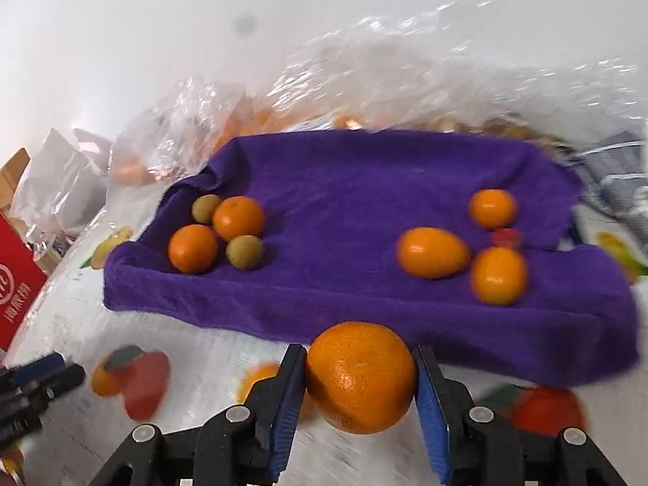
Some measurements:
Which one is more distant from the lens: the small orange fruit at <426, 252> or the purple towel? the purple towel
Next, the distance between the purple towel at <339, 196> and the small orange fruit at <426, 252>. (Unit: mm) 117 millimetres
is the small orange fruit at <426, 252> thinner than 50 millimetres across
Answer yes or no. yes
